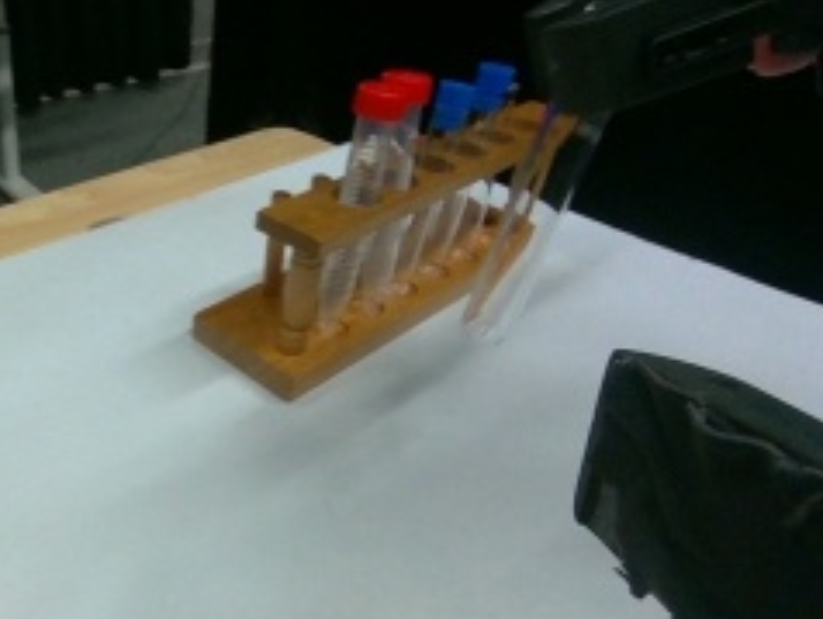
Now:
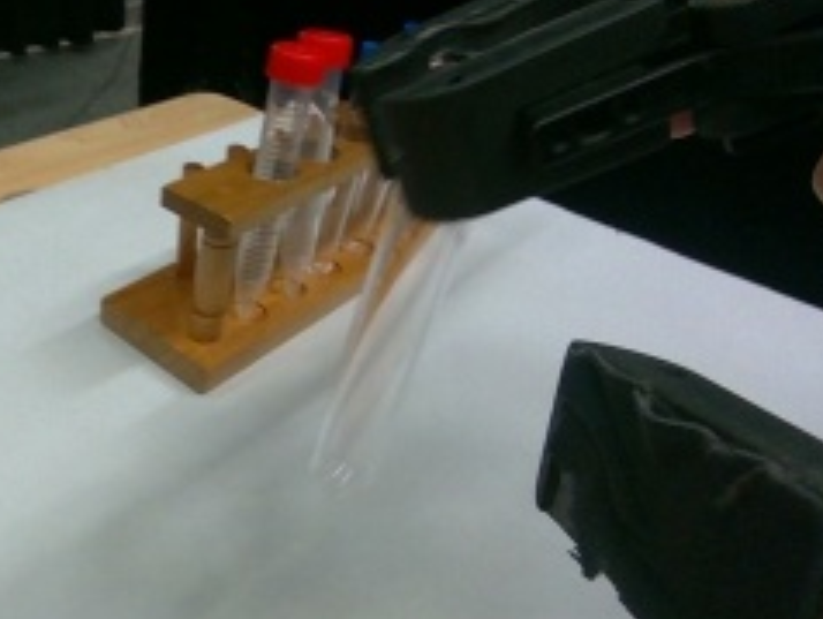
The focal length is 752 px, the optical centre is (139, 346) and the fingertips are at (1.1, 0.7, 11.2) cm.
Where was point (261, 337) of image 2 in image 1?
[343, 351]
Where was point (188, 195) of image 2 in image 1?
[280, 218]
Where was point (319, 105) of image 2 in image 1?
[399, 139]
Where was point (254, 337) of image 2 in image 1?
[336, 351]
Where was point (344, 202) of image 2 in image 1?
[420, 228]
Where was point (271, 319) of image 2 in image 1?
[352, 336]
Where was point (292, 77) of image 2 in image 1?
[376, 113]
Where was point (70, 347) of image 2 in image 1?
[163, 359]
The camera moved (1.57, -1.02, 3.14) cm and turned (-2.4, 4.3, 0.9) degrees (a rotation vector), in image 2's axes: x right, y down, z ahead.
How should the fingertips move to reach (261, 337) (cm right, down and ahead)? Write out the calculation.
Same point in image 1: (343, 351)
Lens distortion: small
Without the rotation = (343, 351) rotated by (2.4, -4.3, -0.9) degrees = (283, 317)
Disparity in x = 283 - 261 = 22 px
Pixels from centre = 283 - 139 = 144 px
Depth = (focal length × move right - pixels from centre × move ahead) / disparity = (752 × 1.57 - 144 × 3.14) / 22 = (1180.64 - 452.16) / 22 = 728.48 / 22 = 33.1 cm
Right of the camera = (x - centre x) × depth / focal length = (261 - 139) × 33.1 / 752 = 5.4 cm
Down from the camera = (y - centre y) × depth / focal length = (337 - 346) × 33.1 / 752 = -0.4 cm
From the fingertips = (right, down, depth) - fingertips = (5.4, -0.4, 33.1) - (1.1, 0.7, 11.2) = (4.3, -1.1, 21.9) cm
Between the fingers? no
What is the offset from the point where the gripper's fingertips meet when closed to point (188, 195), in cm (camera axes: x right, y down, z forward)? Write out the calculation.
Same point in image 1: (280, 218)
Lens distortion: small
Without the rotation = (280, 218) rotated by (2.4, -4.3, -0.9) degrees = (221, 185)
Disparity in x = 221 - 188 = 33 px
Pixels from centre = 221 - 139 = 82 px
Depth = (focal length × move right - pixels from centre × move ahead) / disparity = (752 × 1.57 - 82 × 3.14) / 33 = (1180.64 - 257.48) / 33 = 923.16 / 33 = 28.0 cm
Right of the camera = (x - centre x) × depth / focal length = (188 - 139) × 28.0 / 752 = 1.8 cm
Down from the camera = (y - centre y) × depth / focal length = (195 - 346) × 28.0 / 752 = -5.6 cm
From the fingertips = (right, down, depth) - fingertips = (1.8, -5.6, 28.0) - (1.1, 0.7, 11.2) = (0.7, -6.3, 16.8) cm
Between the fingers? no
